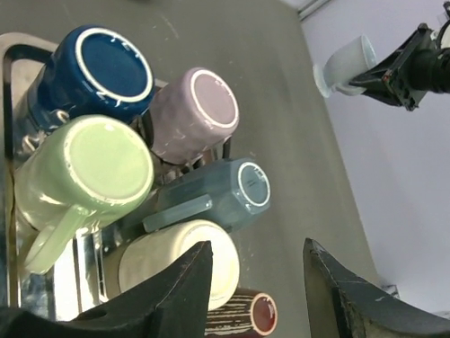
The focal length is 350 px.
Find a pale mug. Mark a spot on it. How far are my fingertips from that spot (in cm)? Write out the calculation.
Where the fingertips would meet: pixel (256, 249), depth ~ 14.9 cm
Pale mug: pixel (89, 175), depth ~ 25.4 cm
Ahead = object depth - fingertip depth = 25.4 - 14.9 = 10.5 cm
Right of the fingertips ~ -12.1 cm
Down from the fingertips ~ -4.0 cm
Distance = sqrt(ahead**2 + right**2 + down**2) = sqrt(10.5**2 + (-12.1)**2 + (-4.0)**2) = 16.5 cm
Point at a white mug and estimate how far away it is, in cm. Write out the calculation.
Location: (354, 58)
Edge pixels: (320, 90), (374, 55)
Apparent size = sqrt((374 - 320)**2 + (90 - 55)**2) = 64 px
Physical size ~ 10.2 cm
Distance from the camera = focal length * physical size / apparent size = 350 * 10.2 / 64 = 55.8 cm
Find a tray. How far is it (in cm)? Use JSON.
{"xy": [81, 281], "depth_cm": 31.4}
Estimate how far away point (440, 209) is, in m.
0.748
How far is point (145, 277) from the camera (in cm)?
30.3
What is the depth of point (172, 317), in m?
0.085
